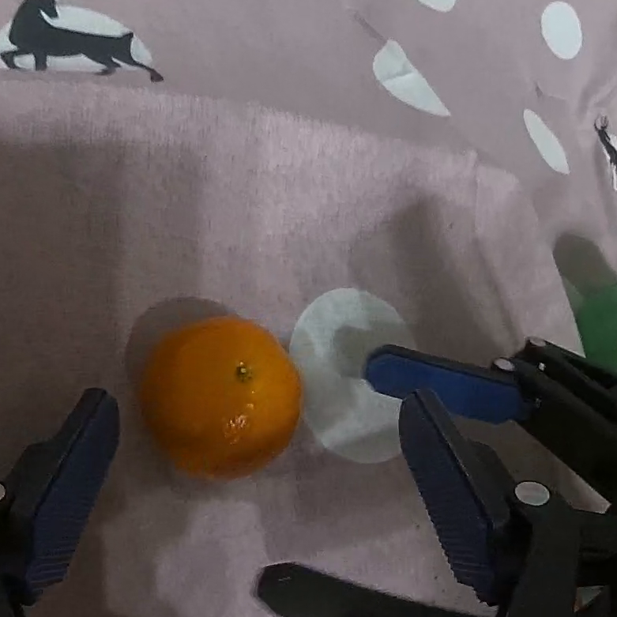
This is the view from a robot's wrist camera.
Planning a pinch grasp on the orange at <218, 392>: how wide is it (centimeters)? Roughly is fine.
I'd estimate 4 centimetres.

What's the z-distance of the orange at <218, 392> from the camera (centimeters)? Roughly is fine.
Around 12 centimetres.

